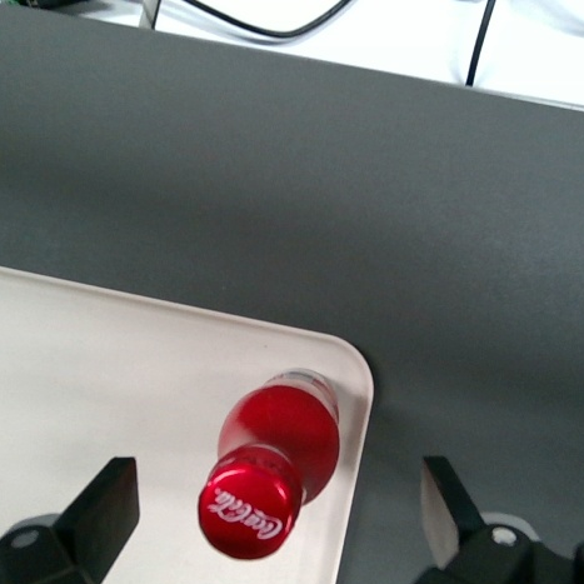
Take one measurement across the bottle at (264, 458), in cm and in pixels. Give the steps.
True span ≈ 4.9 cm
Endpoints: (223, 428), (315, 496)
Span in pixels = √((315 − 223)² + (496 − 428)²) = 114 px
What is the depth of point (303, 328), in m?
0.313
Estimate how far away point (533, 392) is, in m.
0.306
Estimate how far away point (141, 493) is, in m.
0.308
